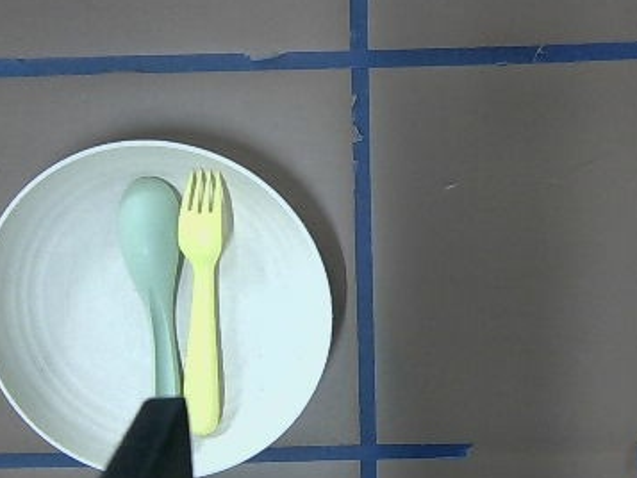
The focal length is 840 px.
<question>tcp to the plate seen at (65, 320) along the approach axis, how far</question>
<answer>about 12.4 inches</answer>
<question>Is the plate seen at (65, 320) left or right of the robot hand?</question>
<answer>left</answer>
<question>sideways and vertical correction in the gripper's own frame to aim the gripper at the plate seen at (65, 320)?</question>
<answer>8.0 inches left; 3.6 inches down</answer>
